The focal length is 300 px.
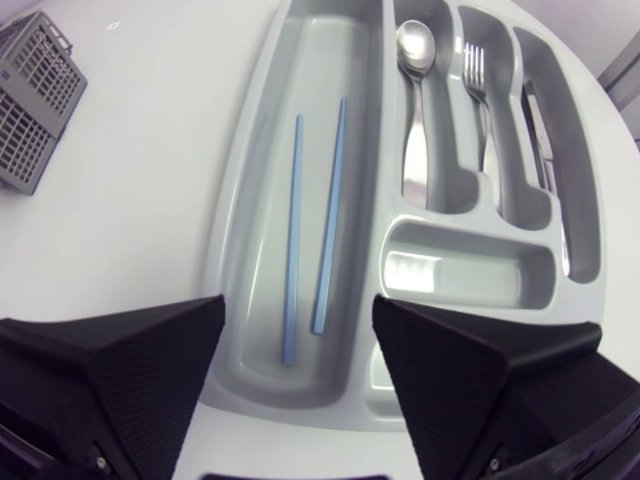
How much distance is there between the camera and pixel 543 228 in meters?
0.16

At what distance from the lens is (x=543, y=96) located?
0.23 meters

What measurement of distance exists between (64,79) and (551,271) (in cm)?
44.9

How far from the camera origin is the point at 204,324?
0.09m

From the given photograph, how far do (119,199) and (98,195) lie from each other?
0.083 feet

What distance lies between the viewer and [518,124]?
0.21m

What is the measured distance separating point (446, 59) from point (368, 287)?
0.686 ft

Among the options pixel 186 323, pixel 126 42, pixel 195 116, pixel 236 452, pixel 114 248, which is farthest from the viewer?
pixel 126 42

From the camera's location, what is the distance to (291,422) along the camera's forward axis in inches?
5.60

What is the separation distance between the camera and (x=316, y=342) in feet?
0.59

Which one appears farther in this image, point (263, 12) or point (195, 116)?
point (263, 12)

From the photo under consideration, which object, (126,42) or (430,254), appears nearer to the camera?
(430,254)

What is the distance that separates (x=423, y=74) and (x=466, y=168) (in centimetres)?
11.5

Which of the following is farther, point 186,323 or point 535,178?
point 535,178

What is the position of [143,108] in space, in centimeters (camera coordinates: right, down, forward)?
(-15.8, -11.7, 22.0)

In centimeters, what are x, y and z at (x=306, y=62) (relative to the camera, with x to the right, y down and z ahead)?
(-1.1, -15.8, 23.6)

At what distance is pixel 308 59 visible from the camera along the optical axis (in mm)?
237

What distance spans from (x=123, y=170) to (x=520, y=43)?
1.344ft

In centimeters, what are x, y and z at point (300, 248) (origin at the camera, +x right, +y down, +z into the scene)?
(-1.2, 0.6, 19.5)

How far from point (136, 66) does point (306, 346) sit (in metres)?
0.31

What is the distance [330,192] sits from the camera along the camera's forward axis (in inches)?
8.11

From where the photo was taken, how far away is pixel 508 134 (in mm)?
216

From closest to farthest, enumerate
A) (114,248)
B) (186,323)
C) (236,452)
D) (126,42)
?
(186,323) → (236,452) → (114,248) → (126,42)
